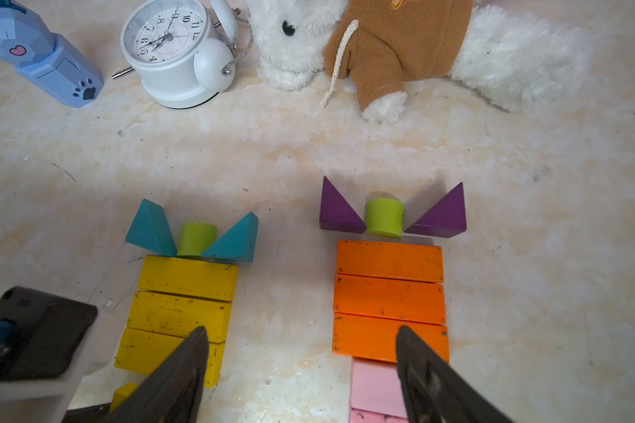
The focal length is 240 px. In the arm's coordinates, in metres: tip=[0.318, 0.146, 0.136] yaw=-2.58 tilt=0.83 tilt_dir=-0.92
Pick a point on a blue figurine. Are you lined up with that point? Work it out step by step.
Blue figurine: at (67, 78)
Where the gripper would land if it went straight down: (311, 323)
Error right in the image ≈ -0.287 m
Error up in the image ≈ 0.244 m
Image right, in the arm's axes = (cos(yaw), sin(yaw)) = (cos(-2.58), sin(-2.58)) = (-0.846, -0.533)
Image up, in the arm's axes = (-sin(yaw), cos(yaw)) = (0.533, -0.846)
Move = error right × image right + error up × image up = -0.287 × (-0.846, -0.533) + 0.244 × (0.533, -0.846) = (0.373, -0.053) m
Target = tip + move = (0.318, 0.146) + (0.373, -0.053) = (0.691, 0.093) m
Distance to move = √(0.373² + (-0.053)²) = 0.377 m
Lined up (within 0.02 m)? 0.377 ≥ 0.02, so no
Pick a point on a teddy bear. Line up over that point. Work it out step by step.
Teddy bear: at (520, 57)
Where the gripper would land if it went straight down: (311, 323)
Error right in the image ≈ 0.184 m
Error up in the image ≈ 0.202 m
Image right, in the arm's axes = (cos(yaw), sin(yaw)) = (cos(-2.58), sin(-2.58)) = (-0.846, -0.533)
Image up, in the arm's axes = (-sin(yaw), cos(yaw)) = (0.533, -0.846)
Move = error right × image right + error up × image up = 0.184 × (-0.846, -0.533) + 0.202 × (0.533, -0.846) = (-0.048, -0.269) m
Target = tip + move = (0.318, 0.146) + (-0.048, -0.269) = (0.270, -0.123) m
Distance to move = √((-0.048)² + (-0.269)²) = 0.273 m
Lined up to begin with (within 0.02 m)? 0.273 ≥ 0.02, so no
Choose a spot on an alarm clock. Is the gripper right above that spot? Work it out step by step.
Alarm clock: at (175, 50)
Where the gripper would land if it went straight down: (311, 323)
Error right in the image ≈ -0.148 m
Error up in the image ≈ 0.259 m
Image right, in the arm's axes = (cos(yaw), sin(yaw)) = (cos(-2.58), sin(-2.58)) = (-0.846, -0.533)
Image up, in the arm's axes = (-sin(yaw), cos(yaw)) = (0.533, -0.846)
Move = error right × image right + error up × image up = -0.148 × (-0.846, -0.533) + 0.259 × (0.533, -0.846) = (0.263, -0.140) m
Target = tip + move = (0.318, 0.146) + (0.263, -0.140) = (0.581, 0.006) m
Distance to move = √(0.263² + (-0.140)²) = 0.298 m
Lined up (within 0.02 m)? 0.298 ≥ 0.02, so no
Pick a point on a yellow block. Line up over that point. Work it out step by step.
Yellow block: at (182, 276)
Where the gripper would land if it went straight down: (311, 323)
Error right in the image ≈ -0.121 m
Error up in the image ≈ 0.036 m
Image right, in the arm's axes = (cos(yaw), sin(yaw)) = (cos(-2.58), sin(-2.58)) = (-0.846, -0.533)
Image up, in the arm's axes = (-sin(yaw), cos(yaw)) = (0.533, -0.846)
Move = error right × image right + error up × image up = -0.121 × (-0.846, -0.533) + 0.036 × (0.533, -0.846) = (0.122, 0.034) m
Target = tip + move = (0.318, 0.146) + (0.122, 0.034) = (0.440, 0.180) m
Distance to move = √(0.122² + 0.034²) = 0.127 m
Lined up to begin with (within 0.02 m)? 0.127 ≥ 0.02, so no
